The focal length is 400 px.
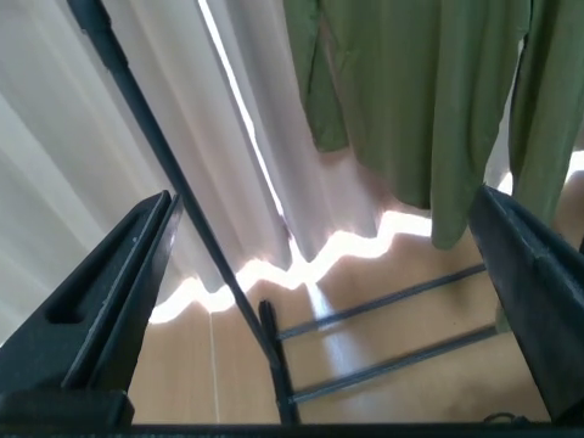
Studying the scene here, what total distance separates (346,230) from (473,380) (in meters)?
0.48

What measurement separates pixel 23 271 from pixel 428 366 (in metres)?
0.99

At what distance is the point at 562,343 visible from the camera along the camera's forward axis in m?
0.12

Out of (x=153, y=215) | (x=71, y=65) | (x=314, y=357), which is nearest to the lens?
(x=153, y=215)

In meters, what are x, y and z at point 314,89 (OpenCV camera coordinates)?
(0.043, -0.246, 0.750)

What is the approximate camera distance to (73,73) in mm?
707

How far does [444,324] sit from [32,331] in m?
0.91

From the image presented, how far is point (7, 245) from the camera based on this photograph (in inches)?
36.39

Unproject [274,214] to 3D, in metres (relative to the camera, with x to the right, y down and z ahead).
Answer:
(-0.045, -0.012, 1.021)

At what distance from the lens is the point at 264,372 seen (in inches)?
36.09

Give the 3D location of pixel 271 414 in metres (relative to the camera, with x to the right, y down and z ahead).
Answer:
(-0.043, 0.421, 0.850)

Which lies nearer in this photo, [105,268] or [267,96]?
[105,268]

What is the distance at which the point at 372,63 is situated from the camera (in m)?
0.66

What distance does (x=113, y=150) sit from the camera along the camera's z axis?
0.82 meters

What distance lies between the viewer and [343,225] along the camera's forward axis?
1.09 m

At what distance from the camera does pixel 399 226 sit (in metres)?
1.10

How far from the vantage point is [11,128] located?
749mm

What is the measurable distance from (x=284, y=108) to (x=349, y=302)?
19.34 inches

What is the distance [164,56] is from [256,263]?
601mm

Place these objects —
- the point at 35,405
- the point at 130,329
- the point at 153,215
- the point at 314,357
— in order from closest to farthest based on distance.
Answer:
the point at 35,405, the point at 130,329, the point at 153,215, the point at 314,357

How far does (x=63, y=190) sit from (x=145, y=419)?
55.8 cm

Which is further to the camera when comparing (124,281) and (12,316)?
(12,316)

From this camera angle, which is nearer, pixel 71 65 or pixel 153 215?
pixel 153 215
